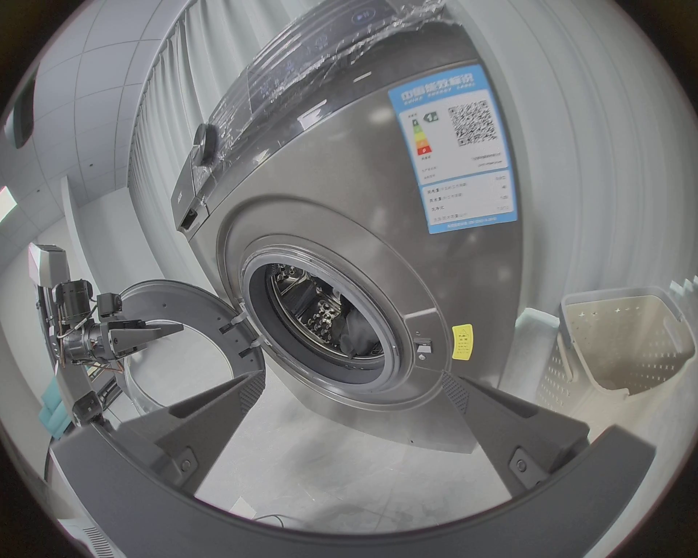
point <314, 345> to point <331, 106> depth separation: 349 mm
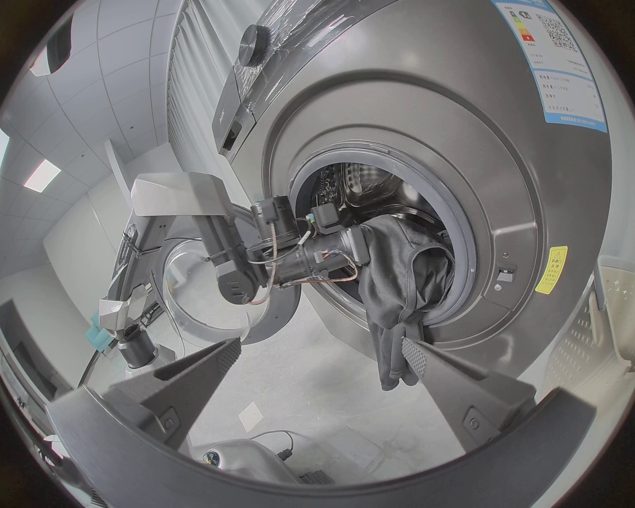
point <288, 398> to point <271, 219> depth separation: 292 mm
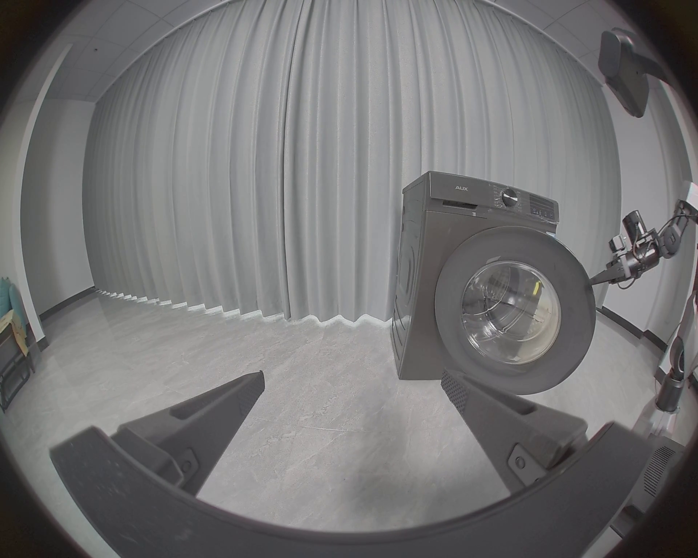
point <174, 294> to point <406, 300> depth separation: 493 mm
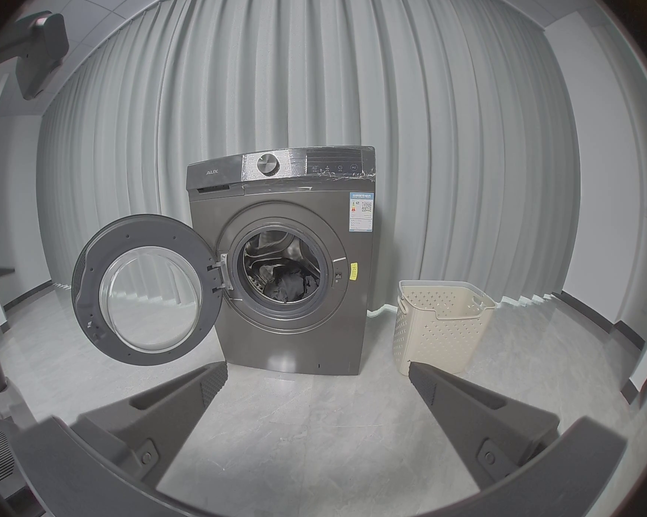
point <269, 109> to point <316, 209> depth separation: 331 mm
